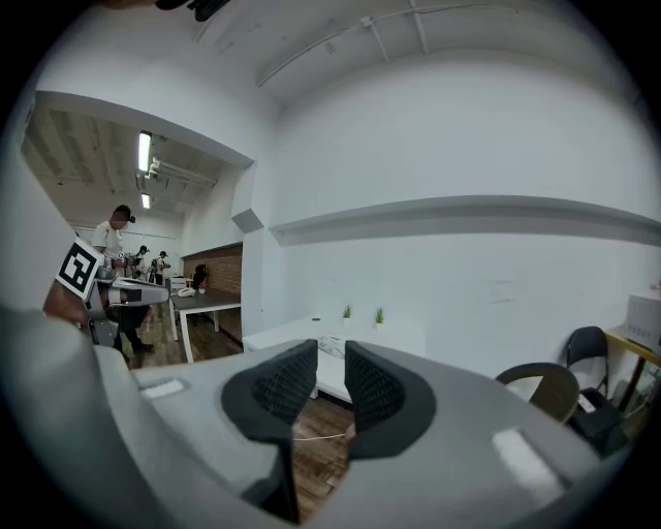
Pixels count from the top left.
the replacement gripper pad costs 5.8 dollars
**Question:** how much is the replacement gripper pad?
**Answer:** 5.8 dollars

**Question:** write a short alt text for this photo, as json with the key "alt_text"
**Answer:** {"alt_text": "fisheye view from a gripper in a white room, with a low white table, two small green plants and people in the next room"}

**Question:** Which one's further back, the spot at [313, 262] or the spot at [375, 352]?
**Answer:** spot at [313, 262]

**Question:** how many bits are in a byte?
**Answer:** 8 bits

**Question:** Is the point located at [333, 347] or is the spot at [337, 243] the farther one from the camera?
**Answer:** spot at [337, 243]

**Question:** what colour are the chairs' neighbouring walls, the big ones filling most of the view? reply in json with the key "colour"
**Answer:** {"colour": "white"}

**Question:** How far off is the spot at [308, 142] from whoever took this picture, in centimeters? No need to be exact. Number only.
**Answer:** 116

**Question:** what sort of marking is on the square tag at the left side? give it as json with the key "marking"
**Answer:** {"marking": "a black and white blocky pattern, like a fiducial marker"}

**Question:** What depth does the camera see the spot at [304, 217] at, in centimeters? No need to be exact. Number only.
**Answer:** 111

